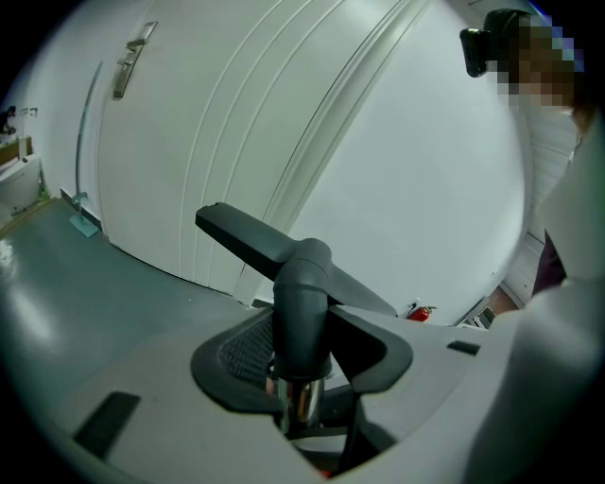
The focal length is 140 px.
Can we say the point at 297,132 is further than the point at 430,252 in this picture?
No

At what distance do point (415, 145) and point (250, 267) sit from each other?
857 millimetres

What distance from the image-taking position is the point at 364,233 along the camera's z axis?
57.4cm

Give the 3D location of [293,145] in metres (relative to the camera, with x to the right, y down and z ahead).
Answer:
(-0.025, -0.296, 0.397)

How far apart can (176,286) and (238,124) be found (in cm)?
81.0

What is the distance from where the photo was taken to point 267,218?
516 mm

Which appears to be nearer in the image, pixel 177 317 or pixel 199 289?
pixel 177 317

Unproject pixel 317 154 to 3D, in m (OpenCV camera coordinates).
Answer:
(0.049, -0.268, 0.406)

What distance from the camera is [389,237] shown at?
0.594m

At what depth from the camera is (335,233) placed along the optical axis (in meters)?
0.563

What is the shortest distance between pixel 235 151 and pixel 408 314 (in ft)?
5.487

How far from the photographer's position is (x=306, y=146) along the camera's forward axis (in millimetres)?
397

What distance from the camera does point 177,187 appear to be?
0.411 m

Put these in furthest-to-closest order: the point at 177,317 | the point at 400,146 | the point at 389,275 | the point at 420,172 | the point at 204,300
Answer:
the point at 389,275 > the point at 204,300 > the point at 177,317 > the point at 420,172 > the point at 400,146

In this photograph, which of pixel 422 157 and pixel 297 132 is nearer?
pixel 297 132

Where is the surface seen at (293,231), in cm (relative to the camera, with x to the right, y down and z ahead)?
(-3.1, -3.5, 54.4)

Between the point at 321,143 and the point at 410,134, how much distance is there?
349 mm

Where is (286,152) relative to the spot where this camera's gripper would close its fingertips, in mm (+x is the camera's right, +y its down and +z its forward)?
(-54, -329, 298)

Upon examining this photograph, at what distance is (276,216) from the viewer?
1.668 ft

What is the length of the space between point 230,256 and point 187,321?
0.392 meters

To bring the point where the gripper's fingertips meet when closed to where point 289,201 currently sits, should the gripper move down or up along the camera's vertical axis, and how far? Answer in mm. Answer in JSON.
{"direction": "up", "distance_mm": 185}

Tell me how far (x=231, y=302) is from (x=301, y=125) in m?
0.878

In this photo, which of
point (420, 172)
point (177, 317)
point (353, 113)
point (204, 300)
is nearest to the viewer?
point (353, 113)

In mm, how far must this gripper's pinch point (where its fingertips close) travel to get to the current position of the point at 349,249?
537

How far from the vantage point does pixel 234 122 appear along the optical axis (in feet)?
1.106

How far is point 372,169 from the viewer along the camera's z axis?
44.5 cm

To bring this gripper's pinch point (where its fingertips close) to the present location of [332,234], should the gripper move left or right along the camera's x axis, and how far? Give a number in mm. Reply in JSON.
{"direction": "right", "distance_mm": 115}
